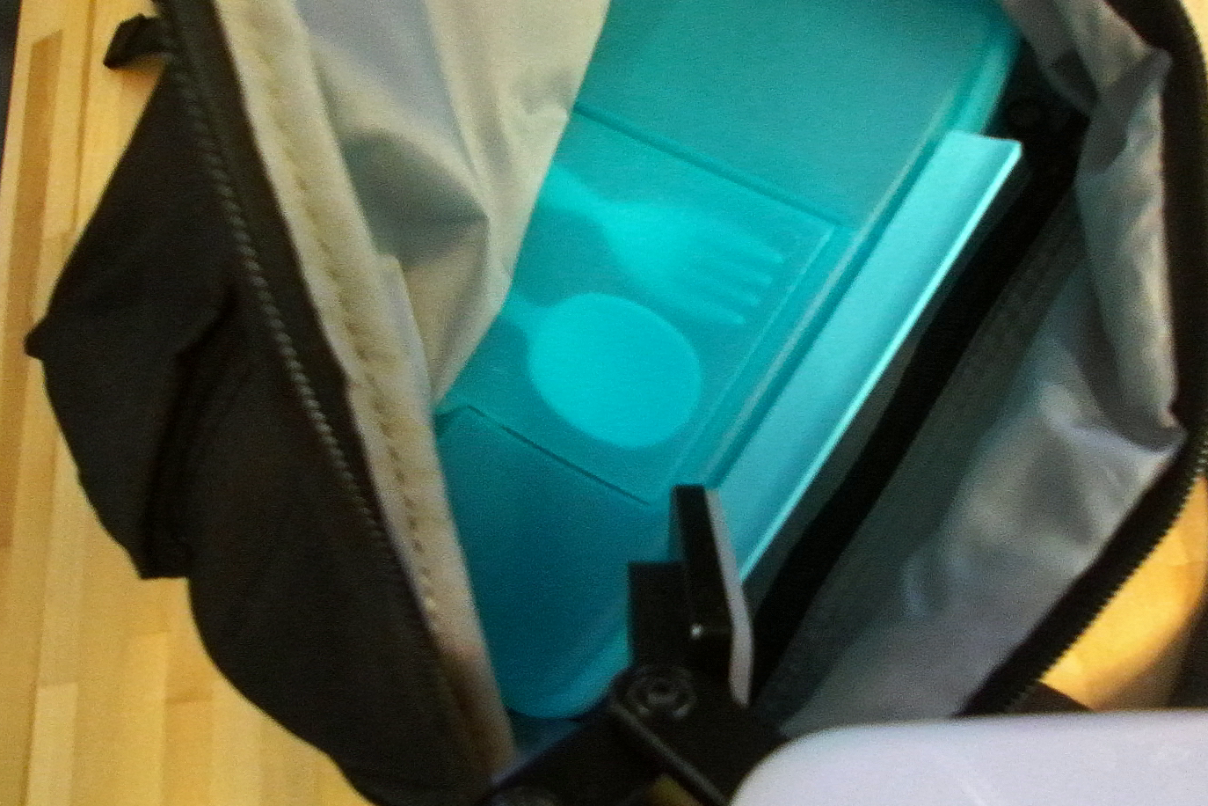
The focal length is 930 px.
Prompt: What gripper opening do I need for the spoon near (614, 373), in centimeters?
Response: 3.5

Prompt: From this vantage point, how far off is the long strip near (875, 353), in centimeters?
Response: 20.8

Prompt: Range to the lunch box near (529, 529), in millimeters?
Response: 230

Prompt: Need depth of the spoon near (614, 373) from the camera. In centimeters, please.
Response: 23.1

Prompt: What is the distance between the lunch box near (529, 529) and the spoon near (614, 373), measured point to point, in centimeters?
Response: 4.4

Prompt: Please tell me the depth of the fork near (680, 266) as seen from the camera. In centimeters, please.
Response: 23.1

